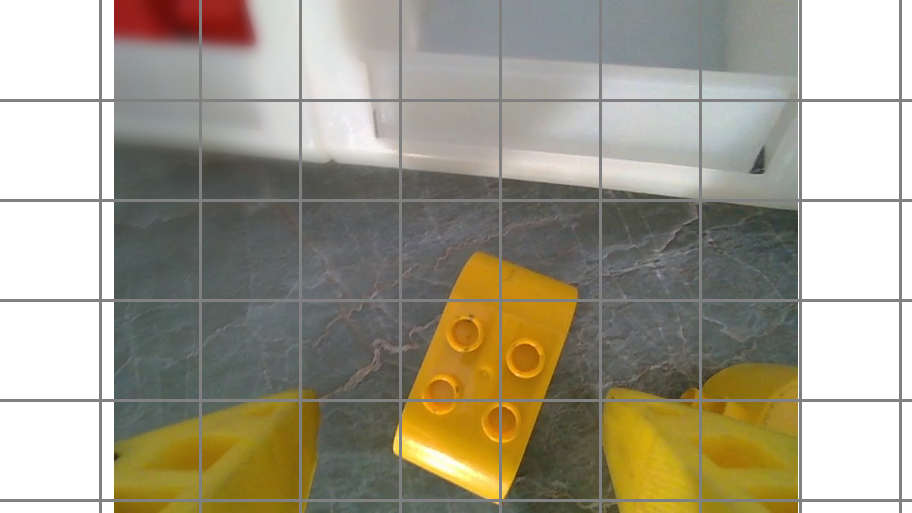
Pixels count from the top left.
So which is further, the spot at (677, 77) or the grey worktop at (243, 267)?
the grey worktop at (243, 267)
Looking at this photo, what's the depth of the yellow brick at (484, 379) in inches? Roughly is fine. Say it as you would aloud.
four inches
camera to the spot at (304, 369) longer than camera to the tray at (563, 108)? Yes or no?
yes
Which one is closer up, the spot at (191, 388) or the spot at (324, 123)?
the spot at (324, 123)
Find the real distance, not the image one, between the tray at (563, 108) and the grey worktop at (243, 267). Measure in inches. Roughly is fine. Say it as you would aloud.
four inches
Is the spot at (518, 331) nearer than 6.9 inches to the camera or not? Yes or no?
yes
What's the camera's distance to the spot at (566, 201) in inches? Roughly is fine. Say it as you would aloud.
five inches
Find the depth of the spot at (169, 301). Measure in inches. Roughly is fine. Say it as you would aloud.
six inches
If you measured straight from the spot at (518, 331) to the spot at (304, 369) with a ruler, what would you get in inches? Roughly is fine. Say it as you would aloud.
three inches
